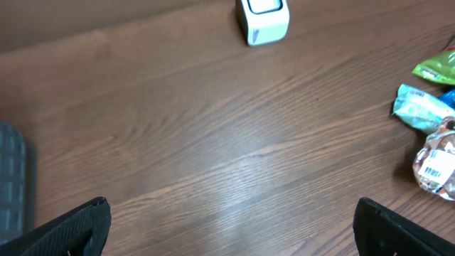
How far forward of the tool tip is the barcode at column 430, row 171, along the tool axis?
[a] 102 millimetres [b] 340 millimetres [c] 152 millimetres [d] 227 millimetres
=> [d] 227 millimetres
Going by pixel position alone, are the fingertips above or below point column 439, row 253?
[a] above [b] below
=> [a] above
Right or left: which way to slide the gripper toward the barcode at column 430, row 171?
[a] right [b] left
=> [a] right
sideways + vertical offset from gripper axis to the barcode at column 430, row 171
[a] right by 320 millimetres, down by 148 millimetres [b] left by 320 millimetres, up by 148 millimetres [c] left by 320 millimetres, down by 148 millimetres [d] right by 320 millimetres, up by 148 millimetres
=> [a] right by 320 millimetres, down by 148 millimetres
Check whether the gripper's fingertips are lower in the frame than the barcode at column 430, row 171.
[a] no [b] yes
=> [b] yes
